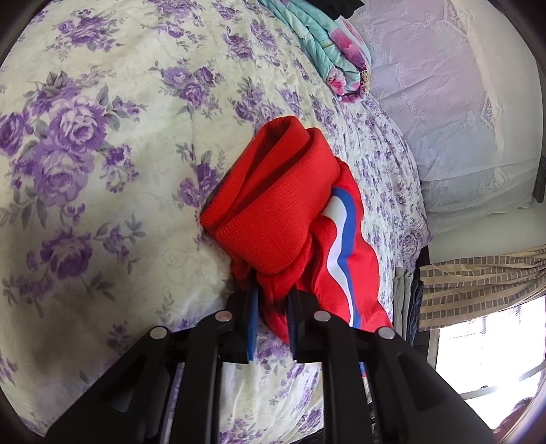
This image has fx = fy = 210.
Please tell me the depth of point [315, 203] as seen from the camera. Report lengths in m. 0.127 m
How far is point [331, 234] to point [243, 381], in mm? 105 mm
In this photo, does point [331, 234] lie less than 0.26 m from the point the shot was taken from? yes
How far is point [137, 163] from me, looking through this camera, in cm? 7.8 cm
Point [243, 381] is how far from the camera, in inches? 3.8 in
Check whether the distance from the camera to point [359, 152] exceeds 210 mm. yes
